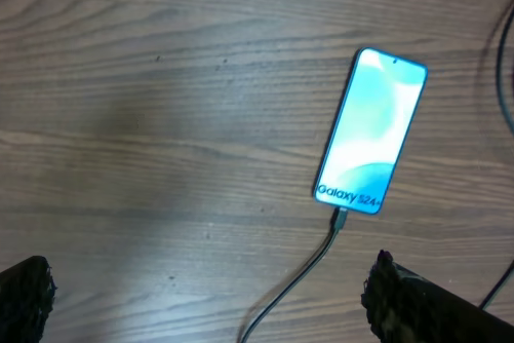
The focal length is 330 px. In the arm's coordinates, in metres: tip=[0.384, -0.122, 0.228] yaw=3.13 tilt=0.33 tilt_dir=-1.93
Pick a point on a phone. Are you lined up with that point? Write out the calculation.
Phone: at (386, 77)
Where the gripper would land: (186, 159)
Offset right in the image ≈ 0.194 m
Offset up in the image ≈ 0.081 m
Image right, in the arm's axes = (cos(yaw), sin(yaw)) = (cos(3.13), sin(3.13)) = (-1.000, 0.012)
Image up, in the arm's axes = (-sin(yaw), cos(yaw)) = (-0.012, -1.000)
Move = offset right × image right + offset up × image up = 0.194 × (-1.000, 0.012) + 0.081 × (-0.012, -1.000) = (-0.195, -0.079) m
New position = tip + move = (0.384, -0.122) + (-0.195, -0.079) = (0.189, -0.201) m
Distance to move = √((-0.195)² + (-0.079)²) = 0.210 m
Lined up (within 0.02 m)? 0.210 ≥ 0.02, so no
